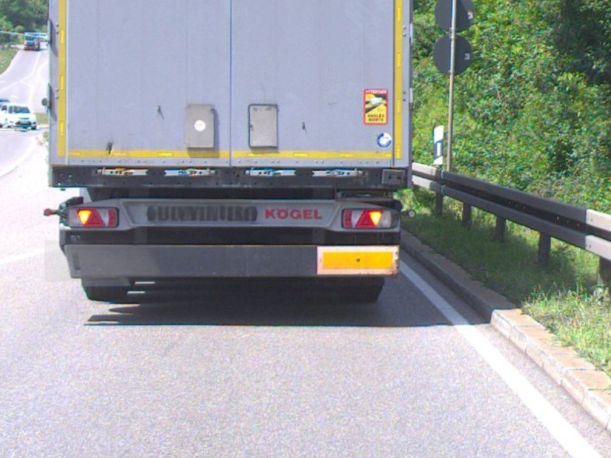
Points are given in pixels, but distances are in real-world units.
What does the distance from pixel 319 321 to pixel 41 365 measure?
390 centimetres

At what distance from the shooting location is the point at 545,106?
4599 cm

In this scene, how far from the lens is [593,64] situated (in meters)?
39.3

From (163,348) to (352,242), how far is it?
9.24 ft

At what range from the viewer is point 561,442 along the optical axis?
12476mm

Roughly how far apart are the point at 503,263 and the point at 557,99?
58.5ft

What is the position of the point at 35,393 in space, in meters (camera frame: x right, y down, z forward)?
(-1.46, 0.88, 14.49)

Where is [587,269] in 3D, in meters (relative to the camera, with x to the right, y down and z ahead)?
(2.45, 0.35, 23.19)

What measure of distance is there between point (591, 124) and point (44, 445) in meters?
28.1

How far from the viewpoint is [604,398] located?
13.7 metres

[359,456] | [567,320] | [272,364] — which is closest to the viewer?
[359,456]

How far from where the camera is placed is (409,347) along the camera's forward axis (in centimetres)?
1742

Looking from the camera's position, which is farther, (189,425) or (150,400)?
(150,400)

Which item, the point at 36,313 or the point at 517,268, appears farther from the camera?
the point at 517,268

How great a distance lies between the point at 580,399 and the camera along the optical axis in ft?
46.5

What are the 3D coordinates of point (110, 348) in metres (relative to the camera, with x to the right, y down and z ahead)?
(-1.25, 0.76, 17.10)

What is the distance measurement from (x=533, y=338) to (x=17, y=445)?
5898 millimetres

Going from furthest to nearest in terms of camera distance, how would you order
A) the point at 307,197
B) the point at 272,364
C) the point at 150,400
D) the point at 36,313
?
the point at 307,197
the point at 36,313
the point at 272,364
the point at 150,400

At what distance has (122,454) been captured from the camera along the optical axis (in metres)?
11.9

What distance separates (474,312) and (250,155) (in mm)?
2636

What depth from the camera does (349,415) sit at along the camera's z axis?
44.0ft

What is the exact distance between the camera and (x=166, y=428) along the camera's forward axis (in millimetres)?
12904

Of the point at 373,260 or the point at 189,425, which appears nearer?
the point at 189,425
